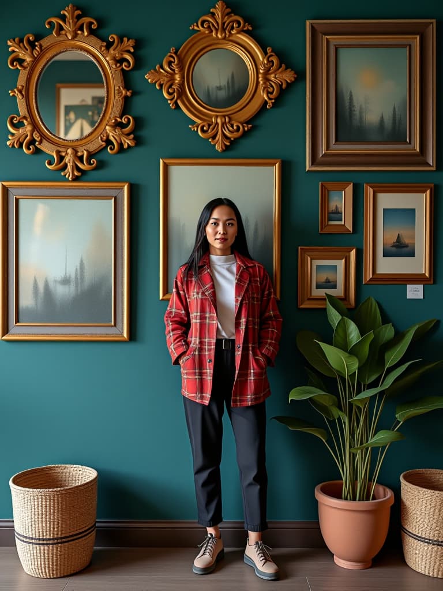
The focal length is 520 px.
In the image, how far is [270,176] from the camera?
2516mm

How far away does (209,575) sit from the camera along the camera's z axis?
2.23m

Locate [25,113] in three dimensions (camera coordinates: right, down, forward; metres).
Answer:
(-0.95, -0.88, 2.52)

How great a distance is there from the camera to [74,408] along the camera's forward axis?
2.56 meters

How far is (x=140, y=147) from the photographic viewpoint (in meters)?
2.54

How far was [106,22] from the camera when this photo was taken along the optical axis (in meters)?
2.52

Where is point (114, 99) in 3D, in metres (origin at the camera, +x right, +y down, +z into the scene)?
(-0.52, -0.95, 2.51)

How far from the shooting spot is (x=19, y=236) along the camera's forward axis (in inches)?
100

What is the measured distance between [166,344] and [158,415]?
362mm

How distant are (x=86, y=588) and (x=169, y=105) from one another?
218cm

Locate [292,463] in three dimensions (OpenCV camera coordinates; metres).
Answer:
(0.35, 0.82, 2.54)

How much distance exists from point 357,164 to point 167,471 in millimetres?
1765

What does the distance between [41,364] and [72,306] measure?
325mm

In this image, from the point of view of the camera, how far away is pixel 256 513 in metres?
2.28

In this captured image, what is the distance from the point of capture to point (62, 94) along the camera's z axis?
2.53 metres

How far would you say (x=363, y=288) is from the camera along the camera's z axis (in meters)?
2.55

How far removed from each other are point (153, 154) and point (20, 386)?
1314 mm

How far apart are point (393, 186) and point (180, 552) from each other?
6.63ft
